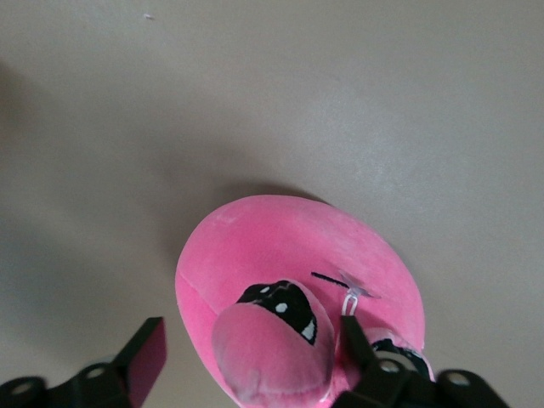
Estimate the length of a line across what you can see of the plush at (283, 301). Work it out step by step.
Actual size: about 18.2 cm
Edges: (186, 329), (407, 268)
Size in the image = sqrt((407 - 186)^2 + (329 - 268)^2) = 229 px
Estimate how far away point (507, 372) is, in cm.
31.3
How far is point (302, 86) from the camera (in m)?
0.267
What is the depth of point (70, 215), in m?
0.298
